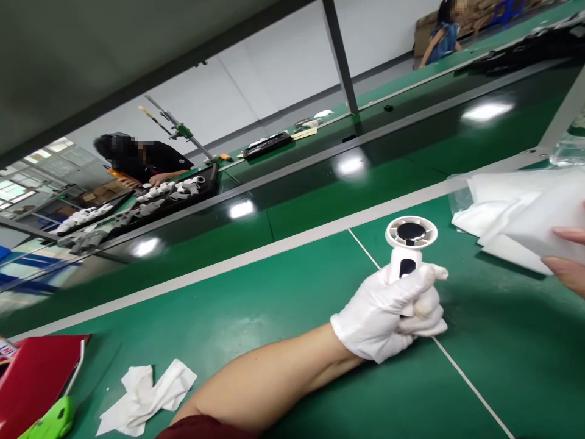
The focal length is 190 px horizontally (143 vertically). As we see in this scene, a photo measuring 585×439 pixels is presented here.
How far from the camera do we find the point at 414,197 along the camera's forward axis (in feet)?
1.186

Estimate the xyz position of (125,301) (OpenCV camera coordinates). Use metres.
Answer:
(-0.411, 0.268, 0.477)

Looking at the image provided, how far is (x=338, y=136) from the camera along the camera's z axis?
940 mm

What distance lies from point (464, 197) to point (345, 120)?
0.847 m

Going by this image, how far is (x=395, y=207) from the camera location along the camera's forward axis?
36.4 centimetres

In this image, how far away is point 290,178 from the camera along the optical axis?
138.8 cm

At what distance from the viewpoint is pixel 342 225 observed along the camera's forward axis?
0.383 meters

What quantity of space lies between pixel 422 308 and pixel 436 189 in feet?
1.013

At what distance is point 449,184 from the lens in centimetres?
34.8

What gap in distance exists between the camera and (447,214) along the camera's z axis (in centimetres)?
30.8

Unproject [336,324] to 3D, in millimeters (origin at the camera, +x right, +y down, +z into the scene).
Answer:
(42, 132, 180)

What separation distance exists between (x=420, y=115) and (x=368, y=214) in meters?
0.556

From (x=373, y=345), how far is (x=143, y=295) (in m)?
0.532

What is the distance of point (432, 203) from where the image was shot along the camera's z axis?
336 millimetres

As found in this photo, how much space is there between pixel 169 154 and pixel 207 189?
2.918 ft

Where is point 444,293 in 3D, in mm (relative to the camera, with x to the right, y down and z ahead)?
(188, 121, 231)

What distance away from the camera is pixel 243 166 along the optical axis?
103.8cm

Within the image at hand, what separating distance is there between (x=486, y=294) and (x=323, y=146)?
955mm
